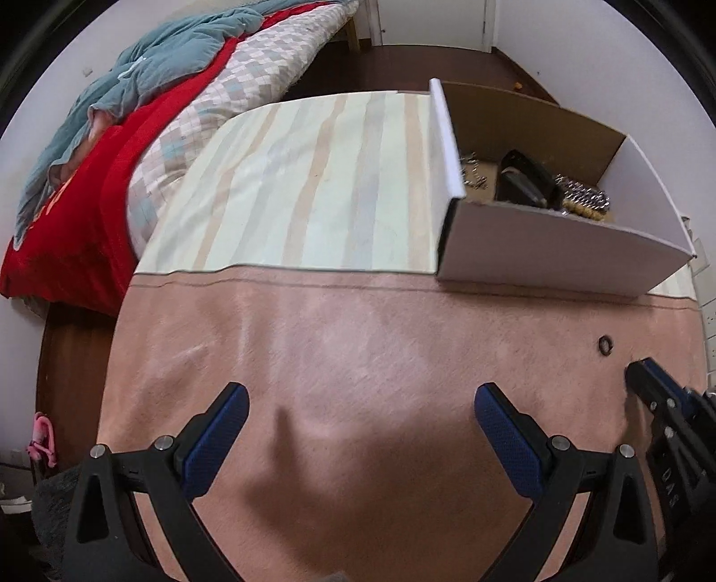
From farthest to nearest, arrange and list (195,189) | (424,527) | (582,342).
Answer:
1. (195,189)
2. (582,342)
3. (424,527)

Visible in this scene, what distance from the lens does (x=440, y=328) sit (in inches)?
5.69

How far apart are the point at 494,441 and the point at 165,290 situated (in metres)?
0.231

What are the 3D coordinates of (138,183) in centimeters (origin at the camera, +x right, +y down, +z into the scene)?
(-24.6, -13.4, 20.7)

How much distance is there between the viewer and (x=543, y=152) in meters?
0.159

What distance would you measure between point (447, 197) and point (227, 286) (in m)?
0.145

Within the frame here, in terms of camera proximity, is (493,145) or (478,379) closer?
(478,379)

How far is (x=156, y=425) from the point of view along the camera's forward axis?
135 millimetres

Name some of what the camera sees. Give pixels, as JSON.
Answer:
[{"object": "black band", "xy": [526, 178]}, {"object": "red blanket", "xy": [80, 178]}]

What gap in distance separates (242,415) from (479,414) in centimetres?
10.3

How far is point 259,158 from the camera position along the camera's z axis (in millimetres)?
217

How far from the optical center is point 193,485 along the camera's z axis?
0.056 metres

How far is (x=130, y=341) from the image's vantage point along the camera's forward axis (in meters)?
0.161

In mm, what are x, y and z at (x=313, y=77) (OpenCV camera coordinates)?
(-276, -1326, 1179)

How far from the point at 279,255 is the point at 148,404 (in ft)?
0.472

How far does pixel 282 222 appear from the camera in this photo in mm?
183

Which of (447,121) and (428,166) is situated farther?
(428,166)

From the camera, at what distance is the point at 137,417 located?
13.5 centimetres
